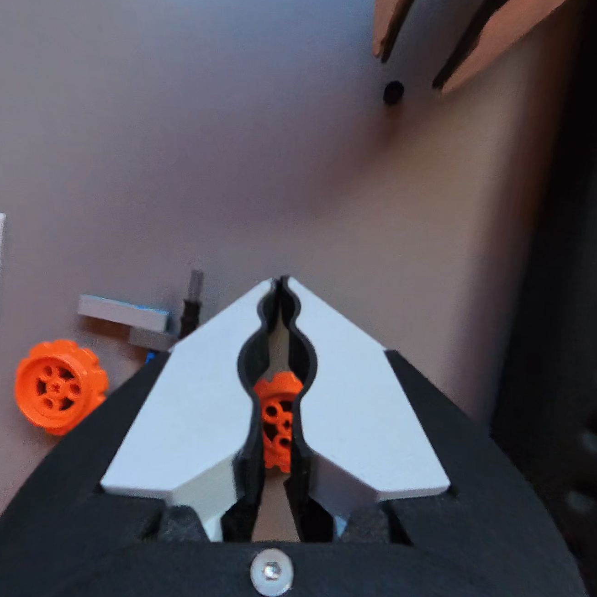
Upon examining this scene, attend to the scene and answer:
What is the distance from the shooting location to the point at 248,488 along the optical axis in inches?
2.97

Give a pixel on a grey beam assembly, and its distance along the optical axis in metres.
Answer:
[129, 316], 0.152 metres

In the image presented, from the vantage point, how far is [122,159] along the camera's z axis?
15.7cm

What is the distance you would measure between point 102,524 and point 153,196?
0.13 metres

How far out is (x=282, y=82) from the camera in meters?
0.15

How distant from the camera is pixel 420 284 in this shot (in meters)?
0.15

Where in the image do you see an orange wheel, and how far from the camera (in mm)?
(277, 418), 144 mm

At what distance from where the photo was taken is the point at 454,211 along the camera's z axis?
0.497ft

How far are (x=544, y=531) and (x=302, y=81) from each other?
161mm

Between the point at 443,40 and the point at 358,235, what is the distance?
8.1cm

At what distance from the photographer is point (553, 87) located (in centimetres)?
14.9

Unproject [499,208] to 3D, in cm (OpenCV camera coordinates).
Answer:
(7.9, -3.5, 15.1)

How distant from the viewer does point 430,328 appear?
0.499 ft

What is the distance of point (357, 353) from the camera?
3.76 inches

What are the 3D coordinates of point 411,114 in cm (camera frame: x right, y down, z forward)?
(4.4, -7.2, 15.2)

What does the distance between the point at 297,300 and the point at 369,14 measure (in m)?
0.12
